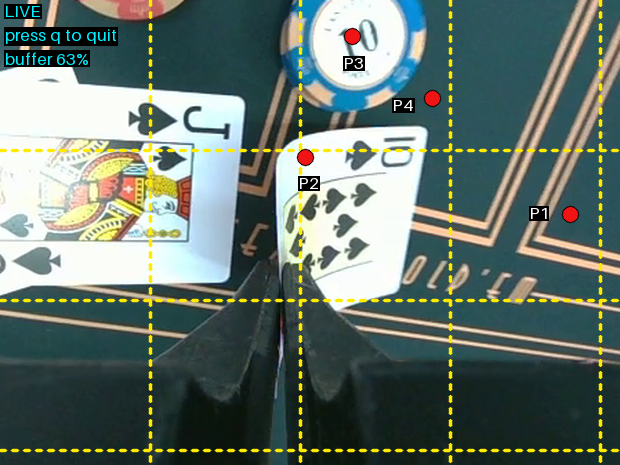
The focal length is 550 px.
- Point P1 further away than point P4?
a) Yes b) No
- a
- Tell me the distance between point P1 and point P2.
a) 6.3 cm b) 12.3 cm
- b
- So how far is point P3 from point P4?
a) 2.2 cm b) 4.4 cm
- b
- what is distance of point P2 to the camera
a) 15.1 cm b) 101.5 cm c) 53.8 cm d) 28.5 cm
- a
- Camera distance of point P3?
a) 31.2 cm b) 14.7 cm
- b
